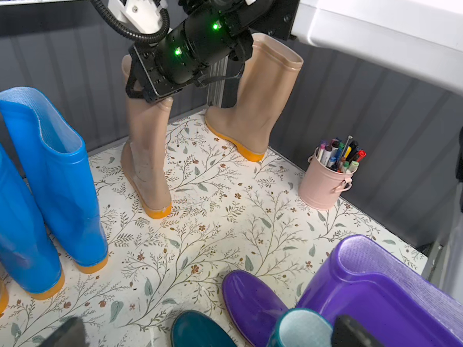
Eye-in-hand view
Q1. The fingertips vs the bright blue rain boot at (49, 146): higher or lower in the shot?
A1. lower

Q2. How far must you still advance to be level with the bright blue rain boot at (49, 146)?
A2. about 22 cm

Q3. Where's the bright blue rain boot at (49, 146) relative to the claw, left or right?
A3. left

